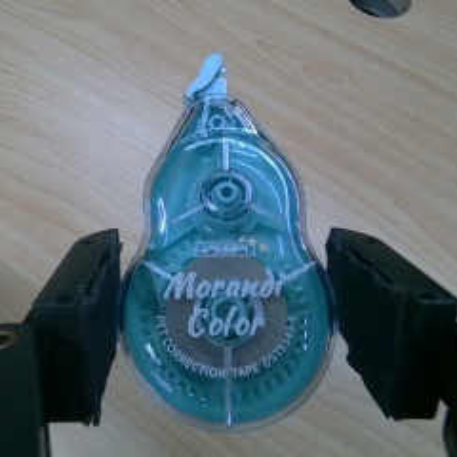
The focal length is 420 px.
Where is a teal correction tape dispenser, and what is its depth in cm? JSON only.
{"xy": [229, 303], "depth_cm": 8.3}
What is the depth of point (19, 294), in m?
0.214
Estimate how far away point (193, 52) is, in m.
0.287
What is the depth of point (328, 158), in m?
0.253
